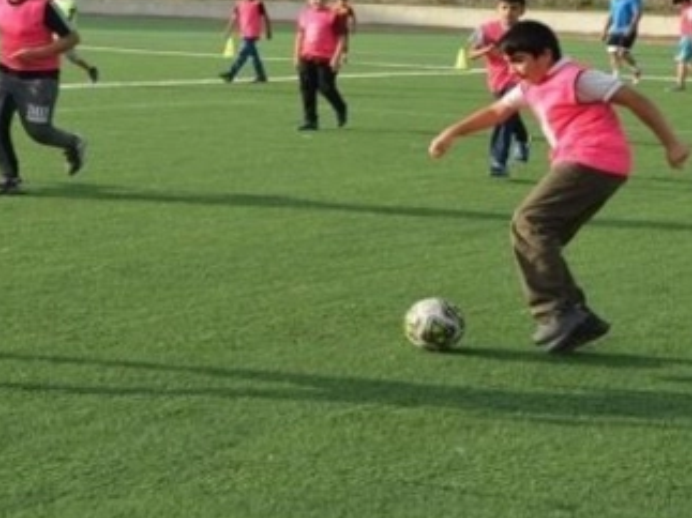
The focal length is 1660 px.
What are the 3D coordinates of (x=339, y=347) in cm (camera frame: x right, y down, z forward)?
(-3, 40, 743)

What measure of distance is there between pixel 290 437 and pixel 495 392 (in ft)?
3.72

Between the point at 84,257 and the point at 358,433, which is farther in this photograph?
the point at 84,257

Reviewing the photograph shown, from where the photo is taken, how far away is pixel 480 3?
200 feet

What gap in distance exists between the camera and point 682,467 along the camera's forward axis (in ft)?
19.0

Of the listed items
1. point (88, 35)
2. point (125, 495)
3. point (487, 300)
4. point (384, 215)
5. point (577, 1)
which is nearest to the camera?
point (125, 495)

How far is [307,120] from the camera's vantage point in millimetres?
18312

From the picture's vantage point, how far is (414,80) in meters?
27.4

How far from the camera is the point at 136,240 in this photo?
10.1 metres

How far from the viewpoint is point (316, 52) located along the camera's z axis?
18.5 metres

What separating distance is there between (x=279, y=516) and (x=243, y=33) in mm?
20632

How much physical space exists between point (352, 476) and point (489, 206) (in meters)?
6.92

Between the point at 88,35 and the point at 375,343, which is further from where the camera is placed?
the point at 88,35

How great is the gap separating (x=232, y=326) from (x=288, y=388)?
3.72 feet

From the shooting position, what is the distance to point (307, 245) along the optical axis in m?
10.2

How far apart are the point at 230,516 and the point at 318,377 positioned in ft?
6.04

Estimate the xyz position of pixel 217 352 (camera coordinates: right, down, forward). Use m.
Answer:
(-0.56, 0.41, 7.22)

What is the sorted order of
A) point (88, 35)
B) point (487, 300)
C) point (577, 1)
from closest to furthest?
point (487, 300) → point (88, 35) → point (577, 1)

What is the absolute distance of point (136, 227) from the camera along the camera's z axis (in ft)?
35.0

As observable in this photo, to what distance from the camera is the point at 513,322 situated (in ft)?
26.7

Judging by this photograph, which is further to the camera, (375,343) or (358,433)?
(375,343)

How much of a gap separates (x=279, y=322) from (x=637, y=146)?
9.91 m

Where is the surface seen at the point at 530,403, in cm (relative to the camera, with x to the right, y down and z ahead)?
(72, 57, 659)
